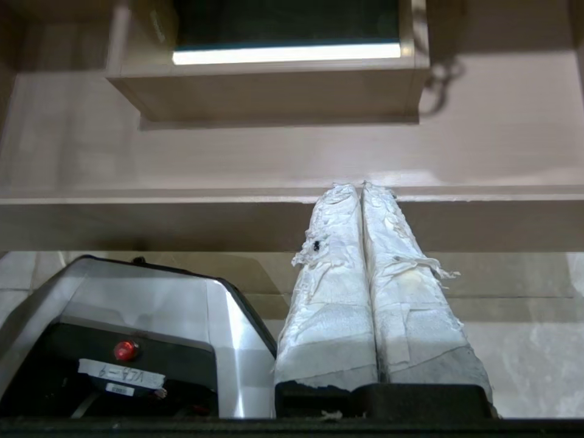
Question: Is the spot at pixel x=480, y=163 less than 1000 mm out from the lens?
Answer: yes

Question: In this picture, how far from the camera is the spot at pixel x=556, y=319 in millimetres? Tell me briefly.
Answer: The spot at pixel x=556, y=319 sits 702 mm from the camera.

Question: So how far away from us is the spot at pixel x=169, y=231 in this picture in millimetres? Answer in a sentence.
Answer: The estimated depth of the spot at pixel x=169, y=231 from the camera is 477 mm.

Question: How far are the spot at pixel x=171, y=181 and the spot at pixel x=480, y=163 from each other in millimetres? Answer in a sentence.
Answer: The spot at pixel x=171, y=181 and the spot at pixel x=480, y=163 are 463 mm apart.

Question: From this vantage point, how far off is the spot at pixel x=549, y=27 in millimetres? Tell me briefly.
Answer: The spot at pixel x=549, y=27 sits 591 mm from the camera.

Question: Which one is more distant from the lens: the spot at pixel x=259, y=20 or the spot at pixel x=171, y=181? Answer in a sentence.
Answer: Given the spot at pixel x=259, y=20 and the spot at pixel x=171, y=181, the farther one from the lens is the spot at pixel x=259, y=20.

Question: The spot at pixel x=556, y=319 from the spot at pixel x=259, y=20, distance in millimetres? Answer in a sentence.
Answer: The real-world distance between the spot at pixel x=556, y=319 and the spot at pixel x=259, y=20 is approximately 785 mm.

